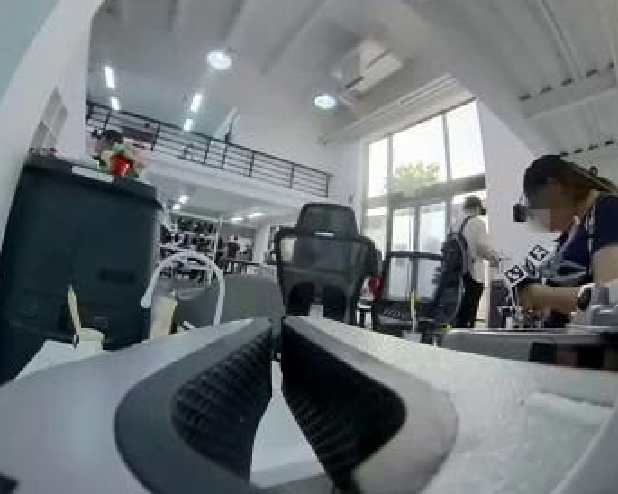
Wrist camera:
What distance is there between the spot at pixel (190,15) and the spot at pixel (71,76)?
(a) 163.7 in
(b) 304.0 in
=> a
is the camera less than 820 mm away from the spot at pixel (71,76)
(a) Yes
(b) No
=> b
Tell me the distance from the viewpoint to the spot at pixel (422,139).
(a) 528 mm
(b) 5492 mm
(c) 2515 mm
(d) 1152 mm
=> b
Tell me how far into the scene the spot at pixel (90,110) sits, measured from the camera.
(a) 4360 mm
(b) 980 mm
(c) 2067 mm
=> a
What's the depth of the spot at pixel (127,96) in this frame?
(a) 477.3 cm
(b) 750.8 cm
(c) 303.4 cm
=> a
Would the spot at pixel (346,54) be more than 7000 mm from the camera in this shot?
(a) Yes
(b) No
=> b
